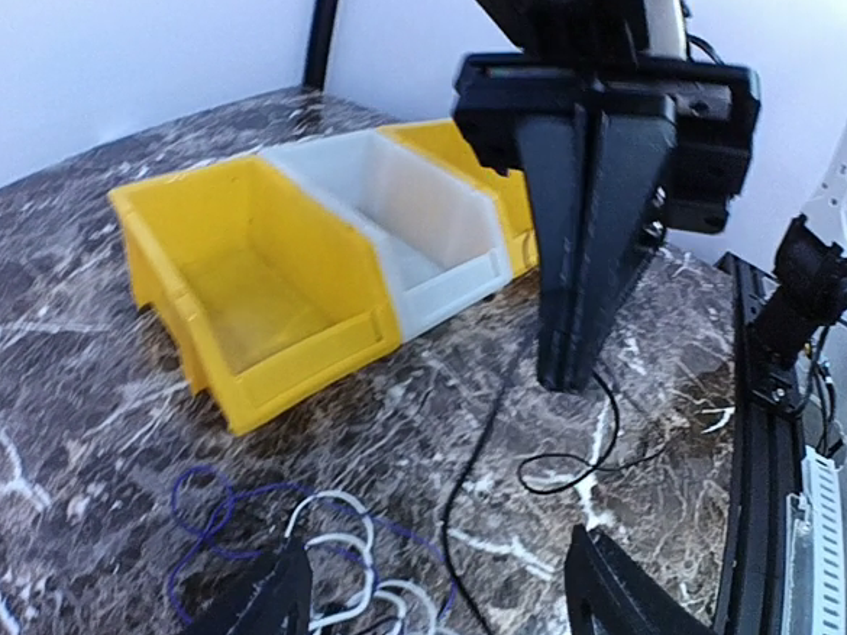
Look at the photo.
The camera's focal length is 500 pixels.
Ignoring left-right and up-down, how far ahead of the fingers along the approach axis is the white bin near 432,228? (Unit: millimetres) 334 millimetres
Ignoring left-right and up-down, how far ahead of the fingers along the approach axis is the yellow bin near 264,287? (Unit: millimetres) 262 millimetres
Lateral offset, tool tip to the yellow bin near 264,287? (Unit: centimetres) left by 12.4 centimetres
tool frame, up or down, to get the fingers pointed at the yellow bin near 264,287 down
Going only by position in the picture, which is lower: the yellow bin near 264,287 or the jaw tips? the jaw tips
